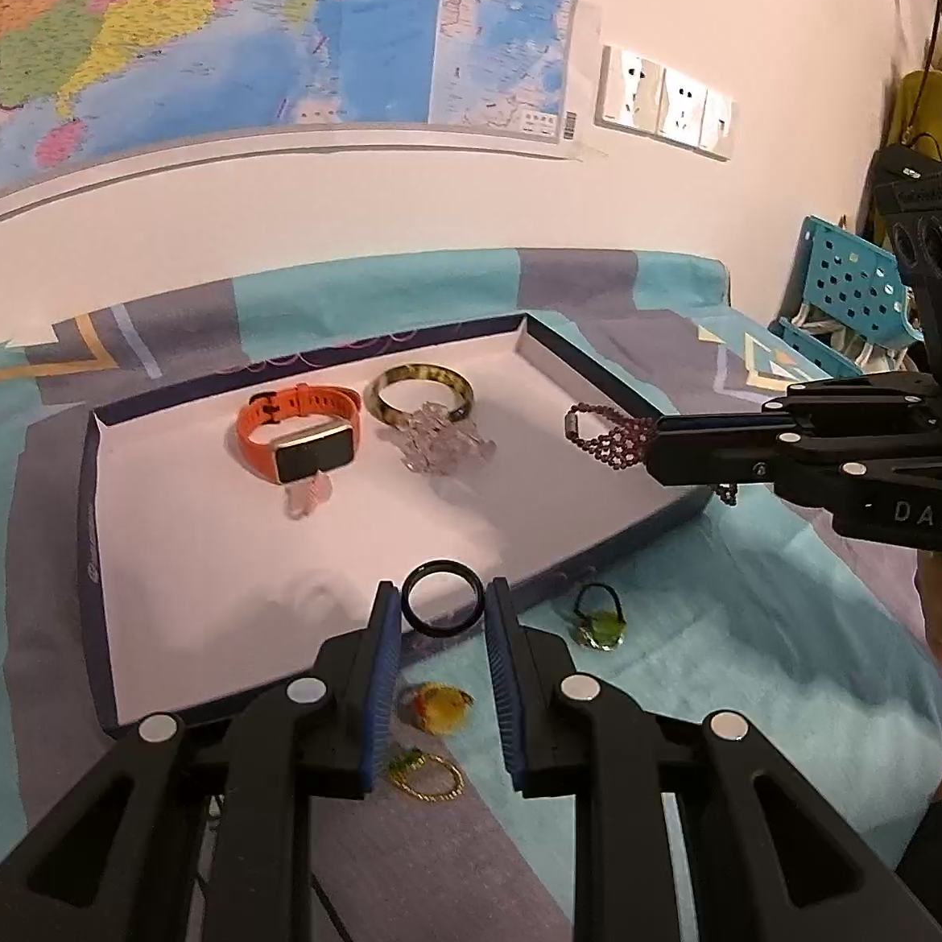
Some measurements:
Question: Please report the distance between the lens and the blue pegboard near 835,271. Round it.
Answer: 62cm.

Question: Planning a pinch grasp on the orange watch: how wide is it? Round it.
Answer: 6cm.

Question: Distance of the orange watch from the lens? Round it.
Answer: 23cm.

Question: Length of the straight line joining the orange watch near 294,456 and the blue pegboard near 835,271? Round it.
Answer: 94cm.

